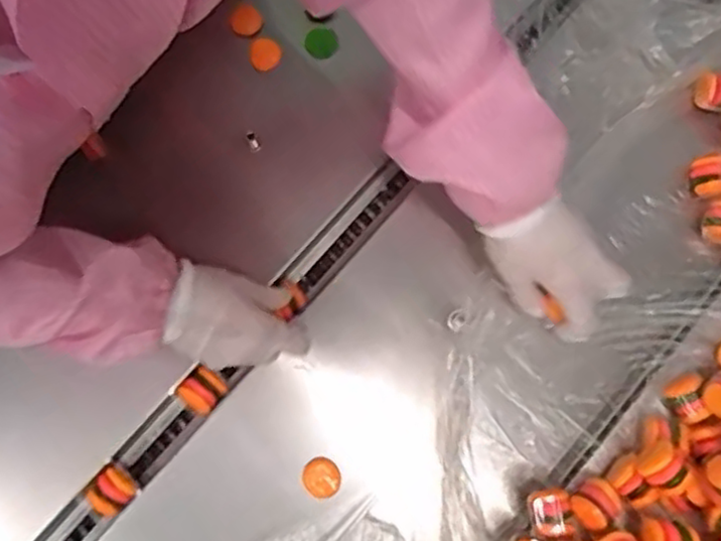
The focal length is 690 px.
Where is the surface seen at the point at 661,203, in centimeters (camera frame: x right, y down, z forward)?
(25.2, -5.7, 58.3)

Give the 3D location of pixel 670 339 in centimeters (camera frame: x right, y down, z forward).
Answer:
(23.8, 5.2, 54.0)

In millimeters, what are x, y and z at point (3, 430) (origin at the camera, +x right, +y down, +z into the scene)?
(-532, 238, 1034)

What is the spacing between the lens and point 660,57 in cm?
58.6

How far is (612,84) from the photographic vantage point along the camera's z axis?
58.9 cm

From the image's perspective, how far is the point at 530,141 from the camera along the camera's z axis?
437 mm

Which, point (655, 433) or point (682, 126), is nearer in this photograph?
point (655, 433)

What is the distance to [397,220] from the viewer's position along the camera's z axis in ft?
1.896

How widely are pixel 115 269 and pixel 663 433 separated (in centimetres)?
39.4

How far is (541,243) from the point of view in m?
0.478

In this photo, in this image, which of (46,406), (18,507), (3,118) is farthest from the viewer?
(46,406)

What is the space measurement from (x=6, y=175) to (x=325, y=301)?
0.950 ft

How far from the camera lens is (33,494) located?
1003 millimetres

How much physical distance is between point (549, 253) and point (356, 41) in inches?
10.66

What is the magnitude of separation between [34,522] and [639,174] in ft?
2.968

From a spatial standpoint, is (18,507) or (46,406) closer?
(18,507)

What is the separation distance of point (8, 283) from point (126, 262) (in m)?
0.073

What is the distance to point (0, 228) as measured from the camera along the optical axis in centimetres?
33.5

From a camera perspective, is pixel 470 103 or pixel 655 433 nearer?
pixel 470 103

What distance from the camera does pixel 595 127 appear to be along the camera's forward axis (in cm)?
59.2

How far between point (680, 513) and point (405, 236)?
283 millimetres

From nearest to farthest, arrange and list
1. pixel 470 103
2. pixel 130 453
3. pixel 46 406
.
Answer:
pixel 470 103 → pixel 130 453 → pixel 46 406

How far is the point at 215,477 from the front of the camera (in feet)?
1.785
